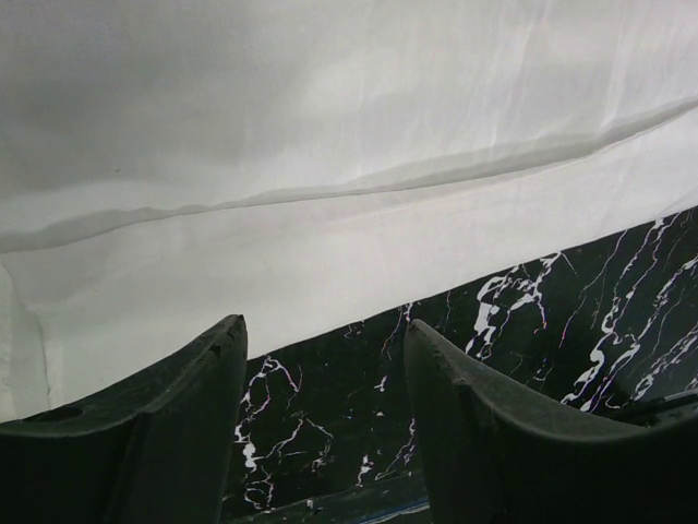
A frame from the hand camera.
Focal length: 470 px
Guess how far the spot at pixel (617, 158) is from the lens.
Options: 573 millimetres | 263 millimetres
263 millimetres
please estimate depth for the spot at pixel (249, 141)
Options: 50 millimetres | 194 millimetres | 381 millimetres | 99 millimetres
194 millimetres
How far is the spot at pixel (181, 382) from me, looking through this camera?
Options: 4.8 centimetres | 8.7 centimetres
8.7 centimetres
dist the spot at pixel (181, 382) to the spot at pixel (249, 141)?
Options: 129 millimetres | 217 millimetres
129 millimetres
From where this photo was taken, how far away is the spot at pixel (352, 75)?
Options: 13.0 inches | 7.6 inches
7.6 inches
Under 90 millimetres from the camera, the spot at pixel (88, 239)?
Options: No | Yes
No
